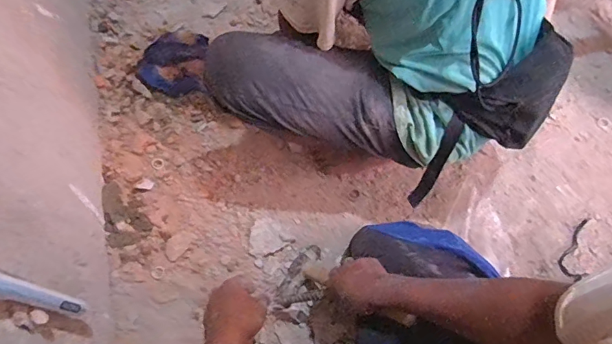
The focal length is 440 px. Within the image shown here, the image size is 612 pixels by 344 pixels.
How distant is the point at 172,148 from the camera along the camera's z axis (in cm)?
100.2

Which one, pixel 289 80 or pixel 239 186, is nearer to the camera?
pixel 289 80

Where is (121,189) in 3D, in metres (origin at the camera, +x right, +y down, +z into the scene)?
(-0.373, 0.038, 0.943)

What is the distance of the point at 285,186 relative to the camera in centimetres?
96.7

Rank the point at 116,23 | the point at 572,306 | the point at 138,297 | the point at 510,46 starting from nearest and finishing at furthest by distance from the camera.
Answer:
1. the point at 572,306
2. the point at 510,46
3. the point at 138,297
4. the point at 116,23

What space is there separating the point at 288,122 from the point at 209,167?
1.131 ft

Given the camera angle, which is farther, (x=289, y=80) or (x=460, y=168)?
(x=460, y=168)

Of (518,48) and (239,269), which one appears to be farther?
(239,269)

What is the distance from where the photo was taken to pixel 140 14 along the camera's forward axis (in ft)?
4.029

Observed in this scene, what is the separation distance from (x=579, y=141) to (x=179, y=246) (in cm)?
92.5

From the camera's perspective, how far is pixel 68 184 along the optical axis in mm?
779

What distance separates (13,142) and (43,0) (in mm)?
366

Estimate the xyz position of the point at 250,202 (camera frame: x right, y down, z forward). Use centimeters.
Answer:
(-11.4, 6.6, 94.7)

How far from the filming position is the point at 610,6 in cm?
120.4

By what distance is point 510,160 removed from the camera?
3.176ft

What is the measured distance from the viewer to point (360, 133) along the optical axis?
2.310 feet

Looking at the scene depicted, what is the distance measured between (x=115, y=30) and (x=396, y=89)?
835 mm

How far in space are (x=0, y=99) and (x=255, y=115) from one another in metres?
0.341

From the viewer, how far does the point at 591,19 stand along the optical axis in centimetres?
118.0

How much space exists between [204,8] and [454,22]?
34.57 inches

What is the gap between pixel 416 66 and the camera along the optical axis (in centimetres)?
62.3

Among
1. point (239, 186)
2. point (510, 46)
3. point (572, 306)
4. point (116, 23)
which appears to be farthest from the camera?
point (116, 23)

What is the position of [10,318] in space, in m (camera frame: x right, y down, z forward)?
(-0.335, 0.168, 0.532)
